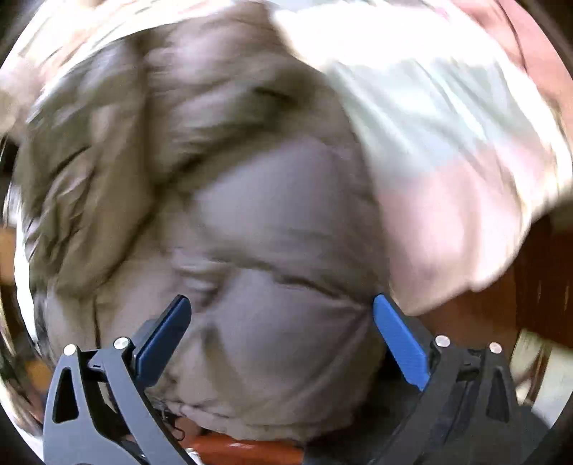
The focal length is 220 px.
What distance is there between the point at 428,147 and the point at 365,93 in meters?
0.08

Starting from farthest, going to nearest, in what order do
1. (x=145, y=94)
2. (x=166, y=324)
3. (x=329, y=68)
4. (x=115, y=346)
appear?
(x=329, y=68) → (x=145, y=94) → (x=166, y=324) → (x=115, y=346)

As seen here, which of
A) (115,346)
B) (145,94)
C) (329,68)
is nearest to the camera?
(115,346)

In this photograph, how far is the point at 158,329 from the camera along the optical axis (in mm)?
76

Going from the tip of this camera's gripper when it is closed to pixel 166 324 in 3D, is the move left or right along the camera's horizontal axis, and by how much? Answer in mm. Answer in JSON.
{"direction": "left", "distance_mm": 52}

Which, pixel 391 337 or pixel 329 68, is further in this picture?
pixel 329 68

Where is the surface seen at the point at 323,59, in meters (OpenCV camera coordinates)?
(0.044, -0.191, 0.182)

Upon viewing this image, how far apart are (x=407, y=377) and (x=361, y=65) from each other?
26.0 centimetres

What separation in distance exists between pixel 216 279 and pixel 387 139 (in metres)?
0.18

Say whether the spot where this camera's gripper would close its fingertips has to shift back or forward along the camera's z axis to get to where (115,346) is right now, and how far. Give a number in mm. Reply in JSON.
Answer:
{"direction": "back", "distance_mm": 72}

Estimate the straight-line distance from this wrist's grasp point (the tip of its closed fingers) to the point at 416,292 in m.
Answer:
0.12

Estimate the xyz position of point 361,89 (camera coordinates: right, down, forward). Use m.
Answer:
(0.075, -0.136, 0.167)

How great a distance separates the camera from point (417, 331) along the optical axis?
0.07 meters

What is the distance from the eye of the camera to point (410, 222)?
162 millimetres

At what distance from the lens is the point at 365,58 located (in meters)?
0.17

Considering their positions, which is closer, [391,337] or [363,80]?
[391,337]

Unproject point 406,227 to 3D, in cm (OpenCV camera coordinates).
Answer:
(10.2, -0.5, 16.2)

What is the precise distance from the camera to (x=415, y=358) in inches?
2.46

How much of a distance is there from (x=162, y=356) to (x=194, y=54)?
204 millimetres

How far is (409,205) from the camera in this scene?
0.16 m

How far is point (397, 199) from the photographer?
0.16m

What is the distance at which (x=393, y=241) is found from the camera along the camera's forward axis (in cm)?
16.2

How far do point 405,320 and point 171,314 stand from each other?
10.7cm

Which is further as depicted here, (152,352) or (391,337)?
(391,337)

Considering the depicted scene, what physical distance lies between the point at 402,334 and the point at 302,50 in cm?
27.9

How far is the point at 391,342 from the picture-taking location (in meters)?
0.09

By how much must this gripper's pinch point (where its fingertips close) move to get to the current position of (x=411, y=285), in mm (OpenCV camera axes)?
(106, 7, 28)
